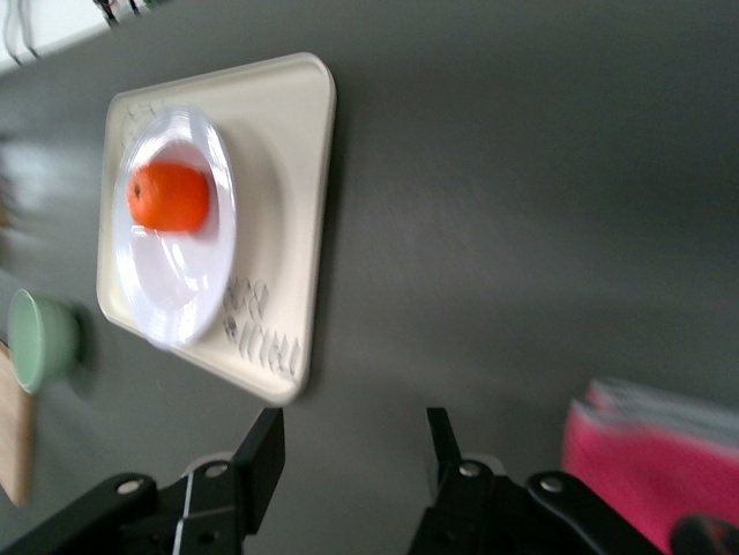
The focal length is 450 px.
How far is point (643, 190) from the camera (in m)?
0.208
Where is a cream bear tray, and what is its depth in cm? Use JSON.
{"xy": [289, 150], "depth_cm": 35.6}
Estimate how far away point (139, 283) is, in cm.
51.5
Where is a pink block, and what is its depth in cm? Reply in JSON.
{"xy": [647, 463], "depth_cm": 19.2}
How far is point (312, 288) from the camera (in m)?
0.337
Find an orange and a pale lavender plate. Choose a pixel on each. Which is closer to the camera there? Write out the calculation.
Orange: pixel (169, 195), depth ≈ 38.5 cm
Pale lavender plate: pixel (173, 289), depth ≈ 46.9 cm
Comparison: 38.5 < 46.9
Answer: orange
